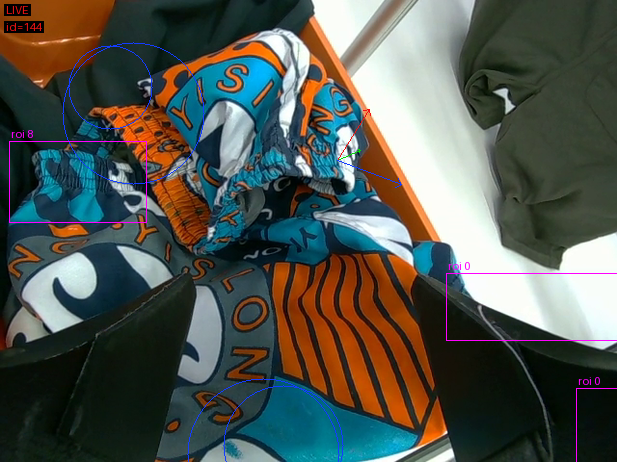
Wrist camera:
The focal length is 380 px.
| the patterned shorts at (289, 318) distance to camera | 0.188 meters |
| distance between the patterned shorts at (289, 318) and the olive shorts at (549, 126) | 0.497 meters |
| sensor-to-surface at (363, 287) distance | 0.173 meters |
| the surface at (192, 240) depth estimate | 0.243 meters |
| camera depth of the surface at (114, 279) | 0.195 meters |
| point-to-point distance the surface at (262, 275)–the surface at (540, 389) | 0.151 meters |
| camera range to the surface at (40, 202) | 0.217 meters |
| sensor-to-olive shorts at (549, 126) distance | 0.503 meters |
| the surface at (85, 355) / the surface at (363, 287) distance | 0.120 meters |
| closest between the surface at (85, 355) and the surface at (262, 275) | The surface at (85, 355) |
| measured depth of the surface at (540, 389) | 0.069 meters |
